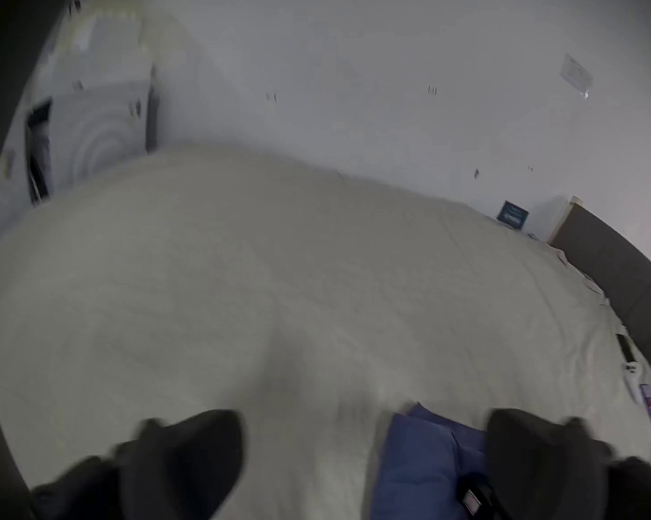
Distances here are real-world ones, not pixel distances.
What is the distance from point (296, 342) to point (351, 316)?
0.086 metres

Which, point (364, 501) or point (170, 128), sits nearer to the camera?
point (364, 501)

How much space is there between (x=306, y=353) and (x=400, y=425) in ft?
0.415

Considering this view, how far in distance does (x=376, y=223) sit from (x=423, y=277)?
204 millimetres

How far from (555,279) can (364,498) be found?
89.5 centimetres

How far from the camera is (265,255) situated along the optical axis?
39.6 cm

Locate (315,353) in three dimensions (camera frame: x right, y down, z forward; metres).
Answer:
(-0.013, 0.103, 0.265)

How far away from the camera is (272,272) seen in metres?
0.366

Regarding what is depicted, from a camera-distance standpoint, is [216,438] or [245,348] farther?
[245,348]

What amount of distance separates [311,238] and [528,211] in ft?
4.075

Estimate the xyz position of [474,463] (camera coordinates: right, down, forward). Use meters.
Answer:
(0.130, 0.183, 0.147)

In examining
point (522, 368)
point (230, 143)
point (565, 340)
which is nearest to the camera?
point (522, 368)

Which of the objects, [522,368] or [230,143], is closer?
[522,368]

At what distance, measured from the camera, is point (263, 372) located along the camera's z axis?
0.770ft

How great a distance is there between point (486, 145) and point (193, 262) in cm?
119.9

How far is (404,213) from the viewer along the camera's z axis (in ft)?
2.329

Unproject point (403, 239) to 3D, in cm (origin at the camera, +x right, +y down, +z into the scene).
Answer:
(17.4, -4.8, 55.0)

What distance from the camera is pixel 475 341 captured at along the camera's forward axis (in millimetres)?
325

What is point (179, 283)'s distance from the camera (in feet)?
1.017

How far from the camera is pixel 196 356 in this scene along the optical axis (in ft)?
0.758

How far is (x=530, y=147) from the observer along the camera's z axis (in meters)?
0.868

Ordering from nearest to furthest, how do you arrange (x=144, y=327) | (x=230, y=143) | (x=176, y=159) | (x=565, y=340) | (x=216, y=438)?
(x=216, y=438) < (x=144, y=327) < (x=565, y=340) < (x=176, y=159) < (x=230, y=143)

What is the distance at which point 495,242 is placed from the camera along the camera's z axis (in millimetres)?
728
